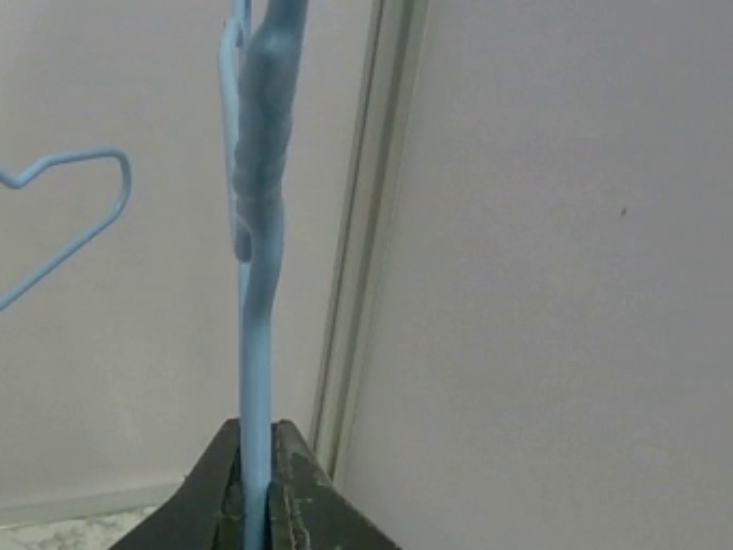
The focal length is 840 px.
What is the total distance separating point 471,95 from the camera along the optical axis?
1.864 feet

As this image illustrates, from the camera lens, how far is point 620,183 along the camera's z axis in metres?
0.450

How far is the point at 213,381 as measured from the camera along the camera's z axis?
730mm

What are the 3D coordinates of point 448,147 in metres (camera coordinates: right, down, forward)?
(0.055, -0.087, 0.600)

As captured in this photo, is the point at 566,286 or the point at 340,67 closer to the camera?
the point at 566,286

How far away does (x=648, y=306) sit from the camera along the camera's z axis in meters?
0.438

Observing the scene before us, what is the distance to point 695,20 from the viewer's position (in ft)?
1.320

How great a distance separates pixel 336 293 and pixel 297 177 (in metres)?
0.116

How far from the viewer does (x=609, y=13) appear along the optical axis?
45.1 cm

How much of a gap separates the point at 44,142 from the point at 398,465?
1.243 feet

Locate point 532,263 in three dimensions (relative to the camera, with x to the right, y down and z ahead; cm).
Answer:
(9.7, -0.6, 52.0)

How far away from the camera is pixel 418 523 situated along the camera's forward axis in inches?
26.62

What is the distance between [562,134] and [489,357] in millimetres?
158

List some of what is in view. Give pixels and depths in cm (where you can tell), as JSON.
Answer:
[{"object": "blue wire hanger", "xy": [261, 177]}, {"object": "grey wall", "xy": [686, 198], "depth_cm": 41.2}, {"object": "pale metal post", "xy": [396, 134], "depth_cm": 65.8}]

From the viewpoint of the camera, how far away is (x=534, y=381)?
0.527 metres

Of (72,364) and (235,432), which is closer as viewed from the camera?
(235,432)

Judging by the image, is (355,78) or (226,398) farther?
(226,398)

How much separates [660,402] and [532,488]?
5.10 inches
